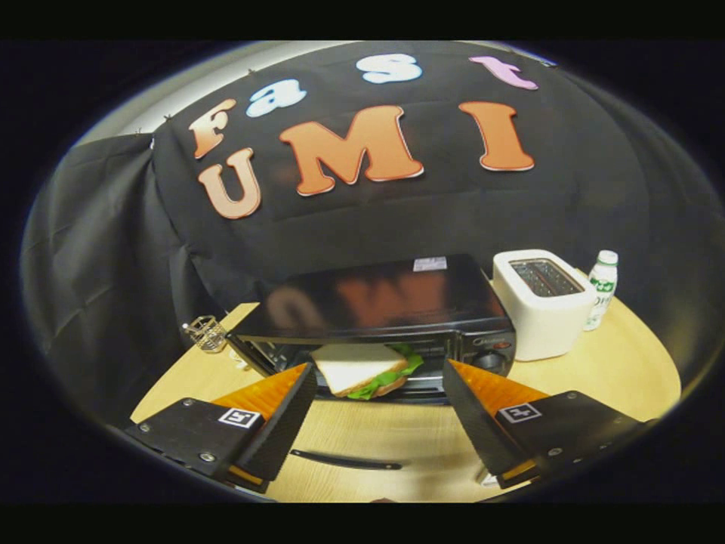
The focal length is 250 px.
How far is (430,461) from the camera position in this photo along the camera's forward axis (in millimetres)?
195

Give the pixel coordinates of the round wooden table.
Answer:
(613, 370)

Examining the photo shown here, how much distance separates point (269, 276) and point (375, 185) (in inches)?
23.76

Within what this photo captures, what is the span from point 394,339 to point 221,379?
48.1 centimetres

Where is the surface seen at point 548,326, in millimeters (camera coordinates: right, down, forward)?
(237, 77, 244)

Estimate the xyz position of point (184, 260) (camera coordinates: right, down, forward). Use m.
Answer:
(-0.871, -0.076, 0.981)

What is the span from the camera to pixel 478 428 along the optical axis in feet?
0.25

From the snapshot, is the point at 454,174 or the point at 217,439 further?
the point at 454,174

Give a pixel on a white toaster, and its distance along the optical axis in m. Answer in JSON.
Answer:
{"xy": [544, 301], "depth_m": 0.244}

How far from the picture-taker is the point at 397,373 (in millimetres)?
274

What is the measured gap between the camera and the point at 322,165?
70.2 centimetres

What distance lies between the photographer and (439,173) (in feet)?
2.08

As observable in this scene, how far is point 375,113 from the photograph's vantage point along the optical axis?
0.58 m

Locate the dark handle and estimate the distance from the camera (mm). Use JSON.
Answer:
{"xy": [345, 460], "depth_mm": 225}

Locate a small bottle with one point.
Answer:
[601, 289]

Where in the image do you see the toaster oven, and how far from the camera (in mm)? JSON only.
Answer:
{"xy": [378, 301], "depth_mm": 290}

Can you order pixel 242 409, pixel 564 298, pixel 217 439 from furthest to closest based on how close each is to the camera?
pixel 564 298, pixel 242 409, pixel 217 439

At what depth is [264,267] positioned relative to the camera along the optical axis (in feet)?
3.15

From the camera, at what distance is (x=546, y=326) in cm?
24.6

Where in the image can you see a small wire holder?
[205, 333]

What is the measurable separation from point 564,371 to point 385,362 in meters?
0.28

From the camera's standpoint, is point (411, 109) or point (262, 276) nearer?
point (411, 109)

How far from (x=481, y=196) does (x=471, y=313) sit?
568mm
